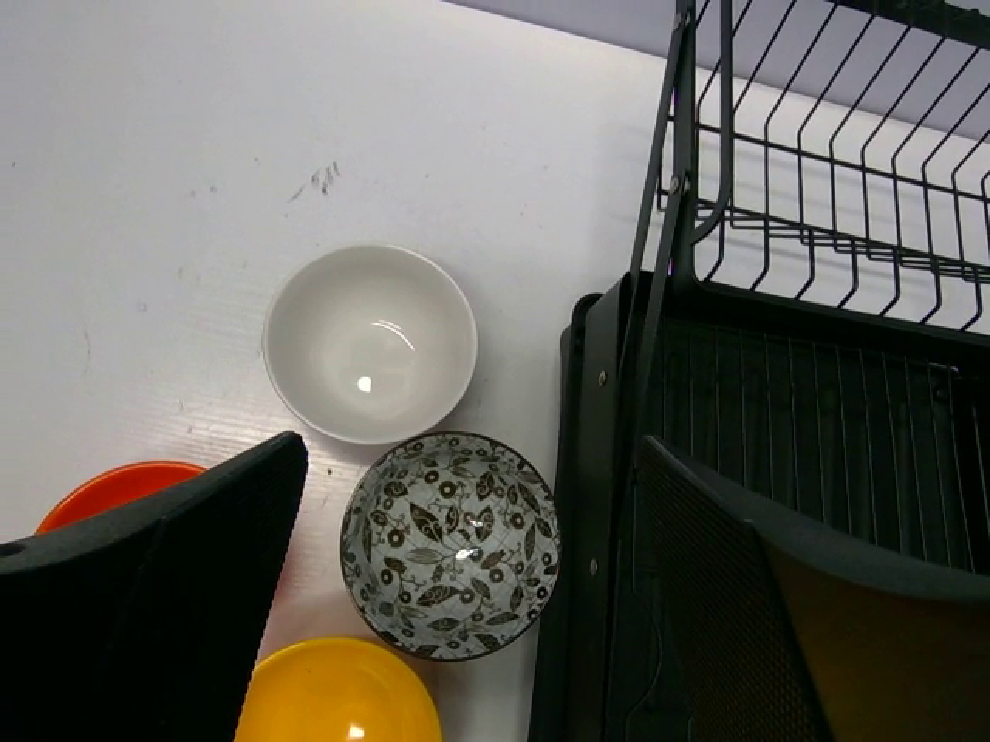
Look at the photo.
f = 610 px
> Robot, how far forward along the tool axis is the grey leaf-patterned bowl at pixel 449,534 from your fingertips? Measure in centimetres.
7.6 centimetres
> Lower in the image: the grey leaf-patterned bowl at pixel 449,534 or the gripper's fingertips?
the grey leaf-patterned bowl at pixel 449,534
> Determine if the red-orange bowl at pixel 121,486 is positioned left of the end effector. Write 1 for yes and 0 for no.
1
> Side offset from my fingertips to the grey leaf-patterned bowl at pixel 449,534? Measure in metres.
left by 0.021 metres
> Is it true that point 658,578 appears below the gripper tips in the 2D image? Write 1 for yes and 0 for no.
1
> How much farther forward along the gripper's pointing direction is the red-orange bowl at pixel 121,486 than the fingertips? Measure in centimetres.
6.3 centimetres
